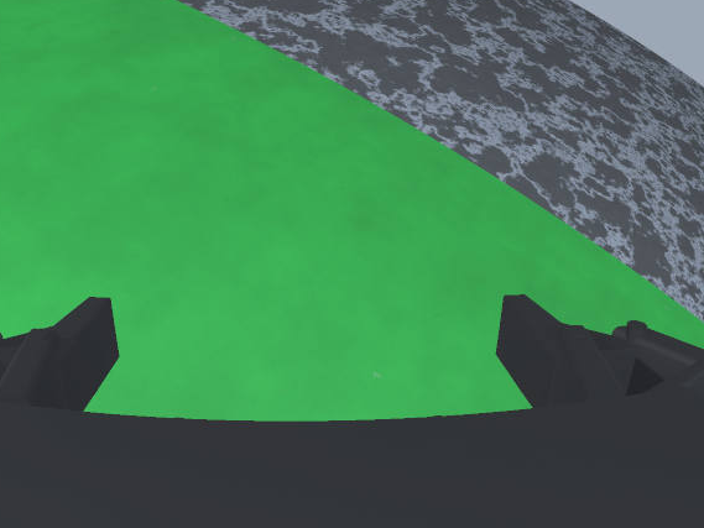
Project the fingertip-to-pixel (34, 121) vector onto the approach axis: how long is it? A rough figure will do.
Approximately 21cm

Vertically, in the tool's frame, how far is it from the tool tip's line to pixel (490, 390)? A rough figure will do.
Down by 9cm

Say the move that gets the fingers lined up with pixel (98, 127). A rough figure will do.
Left by 13cm / up by 4cm

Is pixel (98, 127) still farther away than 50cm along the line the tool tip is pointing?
No

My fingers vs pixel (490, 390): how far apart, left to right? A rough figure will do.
Right by 9cm

